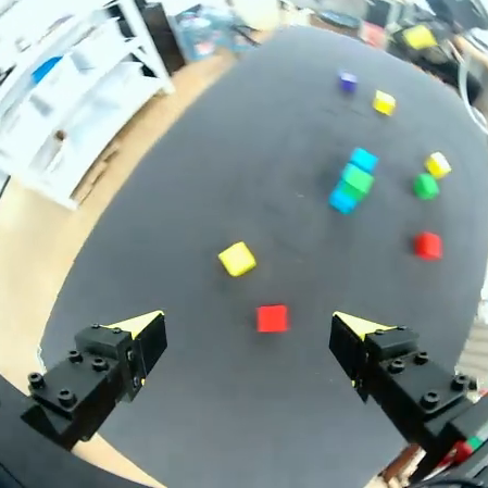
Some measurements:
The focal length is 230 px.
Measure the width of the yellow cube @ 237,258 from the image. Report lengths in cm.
about 3.9cm
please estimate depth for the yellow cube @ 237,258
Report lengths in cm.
about 28.0cm
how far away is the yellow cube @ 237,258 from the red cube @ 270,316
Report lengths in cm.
about 8.2cm
